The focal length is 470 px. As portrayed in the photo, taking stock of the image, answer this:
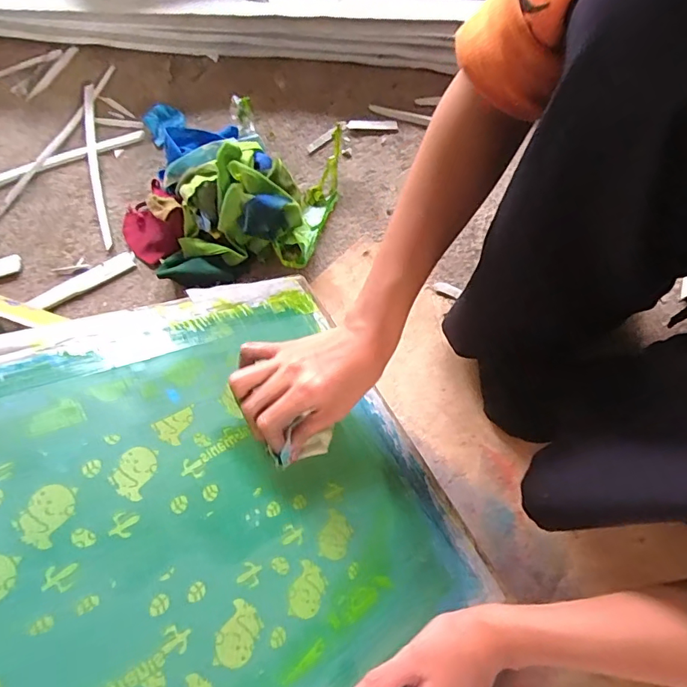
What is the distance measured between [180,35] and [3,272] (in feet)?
1.212

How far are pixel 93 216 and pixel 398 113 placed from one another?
1.318 ft

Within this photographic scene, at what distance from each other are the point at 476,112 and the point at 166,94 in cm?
50.7

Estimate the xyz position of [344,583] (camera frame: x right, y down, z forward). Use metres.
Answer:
(0.001, 0.170, 0.333)

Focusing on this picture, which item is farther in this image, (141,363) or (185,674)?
(141,363)

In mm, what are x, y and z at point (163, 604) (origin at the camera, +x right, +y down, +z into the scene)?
(-105, 153, 279)

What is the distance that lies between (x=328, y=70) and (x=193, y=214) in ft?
0.929

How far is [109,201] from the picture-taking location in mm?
587

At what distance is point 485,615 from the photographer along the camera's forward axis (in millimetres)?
320

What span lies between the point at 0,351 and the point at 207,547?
0.622 feet

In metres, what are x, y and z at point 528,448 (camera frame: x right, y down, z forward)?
(0.185, 0.105, 0.462)

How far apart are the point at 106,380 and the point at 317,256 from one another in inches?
10.94

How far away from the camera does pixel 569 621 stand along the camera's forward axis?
0.964 ft

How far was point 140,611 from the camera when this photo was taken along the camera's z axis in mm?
273

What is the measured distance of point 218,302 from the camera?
423 millimetres

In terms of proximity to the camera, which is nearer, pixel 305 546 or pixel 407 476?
pixel 305 546

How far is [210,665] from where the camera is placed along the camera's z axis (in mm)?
273

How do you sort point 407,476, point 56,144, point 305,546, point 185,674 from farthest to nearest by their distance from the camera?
point 56,144 > point 407,476 > point 305,546 > point 185,674

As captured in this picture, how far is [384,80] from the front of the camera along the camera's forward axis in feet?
2.023

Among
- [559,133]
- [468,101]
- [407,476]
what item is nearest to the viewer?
[559,133]

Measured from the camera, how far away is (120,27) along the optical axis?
2.015 ft

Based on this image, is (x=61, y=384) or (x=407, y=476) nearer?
(x=61, y=384)

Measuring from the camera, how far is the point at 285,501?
348 mm
